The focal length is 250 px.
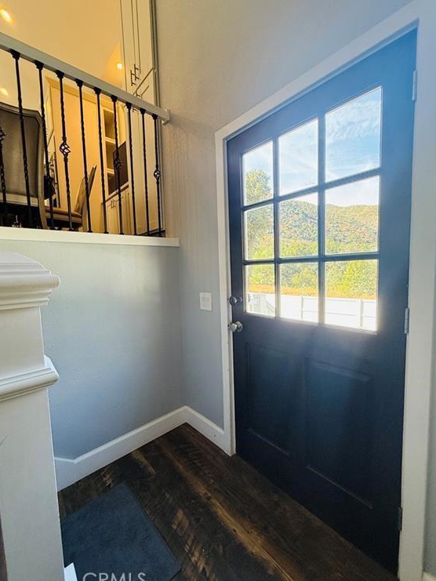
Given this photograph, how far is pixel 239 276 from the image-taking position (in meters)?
1.48

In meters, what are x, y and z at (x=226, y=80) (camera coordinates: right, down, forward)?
(0.05, -1.17, 1.41)

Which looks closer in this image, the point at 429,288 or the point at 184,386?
the point at 429,288

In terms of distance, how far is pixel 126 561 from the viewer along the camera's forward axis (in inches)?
41.8

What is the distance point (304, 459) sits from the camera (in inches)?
49.1

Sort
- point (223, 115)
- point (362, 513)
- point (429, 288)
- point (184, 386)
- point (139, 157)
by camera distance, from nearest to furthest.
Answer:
1. point (429, 288)
2. point (362, 513)
3. point (223, 115)
4. point (184, 386)
5. point (139, 157)

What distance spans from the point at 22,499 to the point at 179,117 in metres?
2.08

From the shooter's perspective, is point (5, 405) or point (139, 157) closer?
point (5, 405)

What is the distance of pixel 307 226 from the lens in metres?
1.16

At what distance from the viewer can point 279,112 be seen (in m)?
1.19

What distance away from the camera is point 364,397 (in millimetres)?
1010

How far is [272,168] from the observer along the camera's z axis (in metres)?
1.26

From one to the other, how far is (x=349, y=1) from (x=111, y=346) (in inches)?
76.2

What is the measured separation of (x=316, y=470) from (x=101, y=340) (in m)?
1.34

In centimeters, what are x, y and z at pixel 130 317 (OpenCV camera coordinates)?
(-58, 18, 166)

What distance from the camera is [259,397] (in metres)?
1.45

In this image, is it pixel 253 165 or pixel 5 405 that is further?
pixel 253 165

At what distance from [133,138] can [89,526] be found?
2875 mm

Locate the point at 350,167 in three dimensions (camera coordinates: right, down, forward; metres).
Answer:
(0.52, -0.48, 0.99)

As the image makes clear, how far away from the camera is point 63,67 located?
1359 millimetres

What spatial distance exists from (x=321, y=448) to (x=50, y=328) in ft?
4.87

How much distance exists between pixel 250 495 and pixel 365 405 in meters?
0.82

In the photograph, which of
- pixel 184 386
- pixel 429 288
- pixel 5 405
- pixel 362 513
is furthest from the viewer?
pixel 184 386
